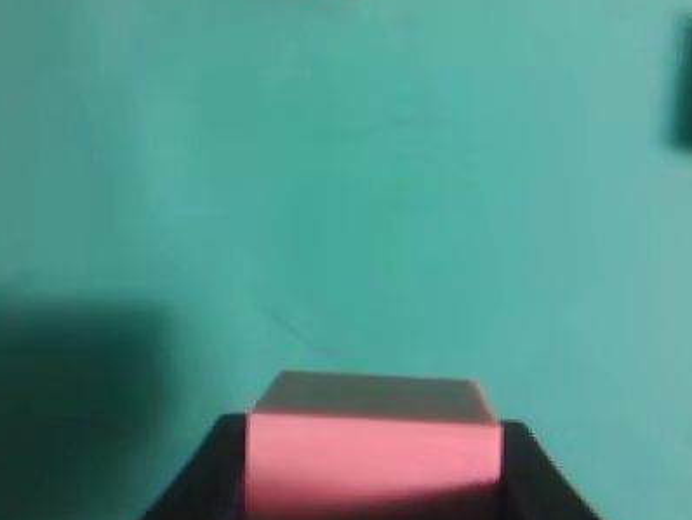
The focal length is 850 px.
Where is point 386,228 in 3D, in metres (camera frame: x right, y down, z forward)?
(0.010, -0.008, 0.203)

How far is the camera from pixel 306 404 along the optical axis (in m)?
0.109

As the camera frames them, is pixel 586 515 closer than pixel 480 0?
Yes

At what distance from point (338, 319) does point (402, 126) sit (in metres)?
0.049

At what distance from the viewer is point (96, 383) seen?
208 mm

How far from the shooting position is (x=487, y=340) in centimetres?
20.4

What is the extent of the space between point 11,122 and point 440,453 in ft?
0.484

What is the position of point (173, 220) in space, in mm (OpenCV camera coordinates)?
(-41, -10, 204)

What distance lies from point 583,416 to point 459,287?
0.043 metres

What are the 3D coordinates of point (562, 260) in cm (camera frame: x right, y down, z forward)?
(5.2, 0.0, 20.2)

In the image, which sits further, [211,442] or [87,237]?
[87,237]

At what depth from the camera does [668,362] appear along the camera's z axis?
20.3cm

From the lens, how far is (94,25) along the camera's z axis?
202 mm

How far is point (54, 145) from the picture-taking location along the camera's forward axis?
0.204 m

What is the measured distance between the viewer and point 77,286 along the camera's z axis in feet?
0.675

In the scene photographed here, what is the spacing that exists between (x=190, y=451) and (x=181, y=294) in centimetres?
3.8

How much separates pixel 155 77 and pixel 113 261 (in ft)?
0.147

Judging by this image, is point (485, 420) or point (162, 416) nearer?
point (485, 420)

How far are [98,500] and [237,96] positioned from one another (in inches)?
4.04

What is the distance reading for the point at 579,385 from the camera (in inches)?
8.04

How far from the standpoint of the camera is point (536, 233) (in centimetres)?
20.2
